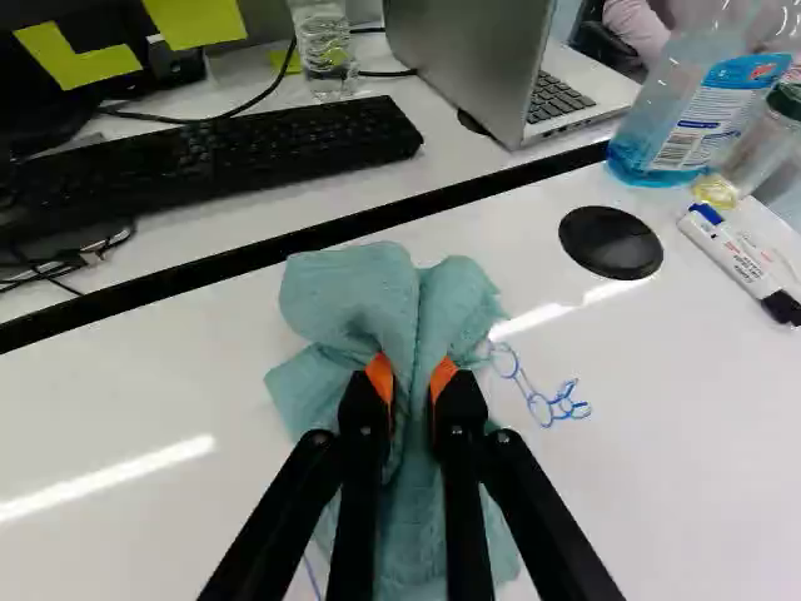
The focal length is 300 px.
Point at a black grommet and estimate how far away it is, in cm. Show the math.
Position in the image: (610, 242)
Edge pixels: (562, 218), (659, 266)
Size in pixels = √((659 - 562)² + (266 - 218)²) = 108 px
Actual size ≈ 9.2 cm
Distance = focal length × actual size / size in pixels = 300 × 9.2 / 108 = 25.6 cm
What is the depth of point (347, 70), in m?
0.365
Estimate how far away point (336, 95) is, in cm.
38.2
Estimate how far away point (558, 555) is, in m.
0.083
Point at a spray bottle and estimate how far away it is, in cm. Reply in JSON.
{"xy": [695, 105], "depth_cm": 23.8}
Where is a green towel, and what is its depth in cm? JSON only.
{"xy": [407, 302], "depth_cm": 14.3}
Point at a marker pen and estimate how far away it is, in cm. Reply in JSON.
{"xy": [741, 263], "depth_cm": 24.2}
